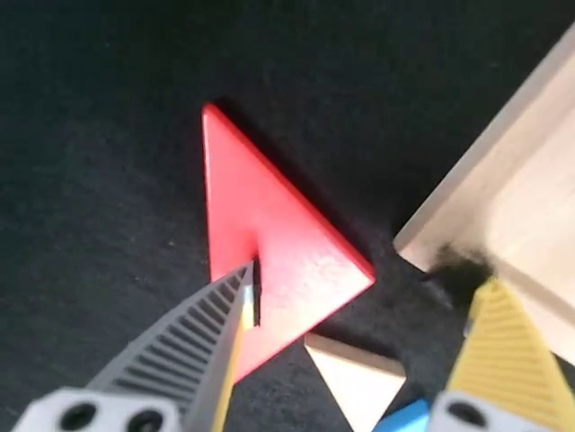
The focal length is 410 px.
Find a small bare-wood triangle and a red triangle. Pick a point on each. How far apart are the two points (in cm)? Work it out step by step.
Small bare-wood triangle: at (359, 378), depth ≈ 12.8 cm
Red triangle: at (279, 225), depth ≈ 11.5 cm
Difference in the image plane ≈ 5.4 cm
Depth difference = 12.8 - 11.5 = 1.3 cm
Straight-line distance = √(difference in the image plane² + depth difference²) = √(5.4² + 1.3²) = 5.6 cm
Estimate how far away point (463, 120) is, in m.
0.11
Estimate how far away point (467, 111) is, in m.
0.10
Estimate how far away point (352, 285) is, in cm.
12.1
